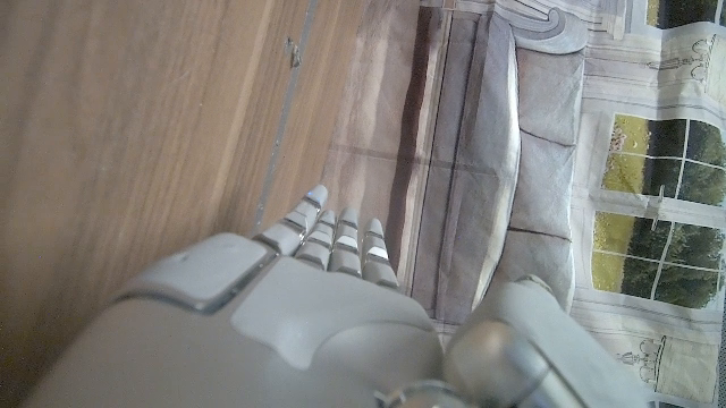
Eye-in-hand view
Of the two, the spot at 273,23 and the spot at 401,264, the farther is the spot at 401,264.
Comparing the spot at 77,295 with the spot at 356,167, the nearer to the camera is the spot at 77,295.
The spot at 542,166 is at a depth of 20.6 inches.
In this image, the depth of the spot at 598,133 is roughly 21.0 inches.
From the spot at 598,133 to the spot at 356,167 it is 20.3 inches.
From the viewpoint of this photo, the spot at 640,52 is 21.3 inches away.
